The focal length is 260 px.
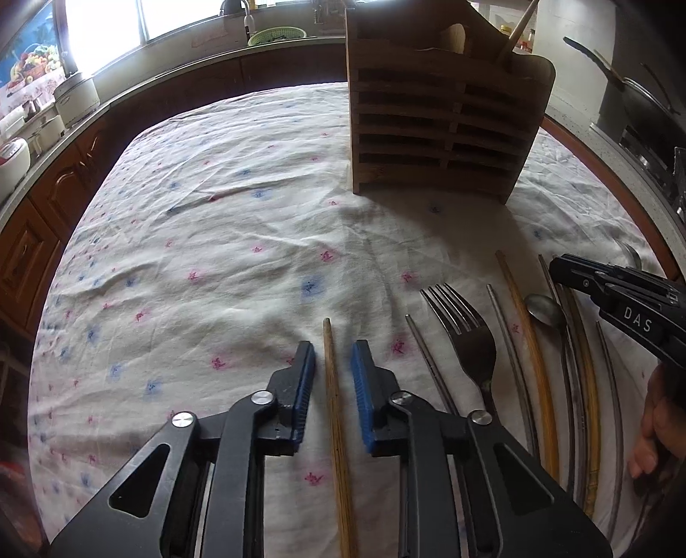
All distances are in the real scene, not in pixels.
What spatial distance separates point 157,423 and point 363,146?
21.3 cm

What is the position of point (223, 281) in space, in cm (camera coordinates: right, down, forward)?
(-6.5, 0.0, 15.3)

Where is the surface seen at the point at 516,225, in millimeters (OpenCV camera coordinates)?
(155, -47, 176)

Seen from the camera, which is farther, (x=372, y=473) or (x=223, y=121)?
(x=223, y=121)

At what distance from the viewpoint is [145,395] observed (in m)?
0.112

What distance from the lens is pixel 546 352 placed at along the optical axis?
11.7cm

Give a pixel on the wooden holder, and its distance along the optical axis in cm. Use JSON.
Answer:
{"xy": [442, 129], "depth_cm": 14.8}

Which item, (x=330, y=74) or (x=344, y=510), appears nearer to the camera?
(x=344, y=510)

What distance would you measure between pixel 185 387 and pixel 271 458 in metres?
0.058

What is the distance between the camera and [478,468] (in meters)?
0.045

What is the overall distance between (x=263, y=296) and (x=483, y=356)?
12.1 cm

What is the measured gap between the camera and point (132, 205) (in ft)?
0.700

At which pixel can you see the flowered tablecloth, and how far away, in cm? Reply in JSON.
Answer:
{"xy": [206, 223], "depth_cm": 18.4}

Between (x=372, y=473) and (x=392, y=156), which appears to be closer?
(x=372, y=473)

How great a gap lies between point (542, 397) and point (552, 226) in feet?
0.538

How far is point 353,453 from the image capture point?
100mm

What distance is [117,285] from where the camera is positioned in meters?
0.156

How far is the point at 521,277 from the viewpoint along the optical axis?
5.82 inches

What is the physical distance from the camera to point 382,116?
0.146m
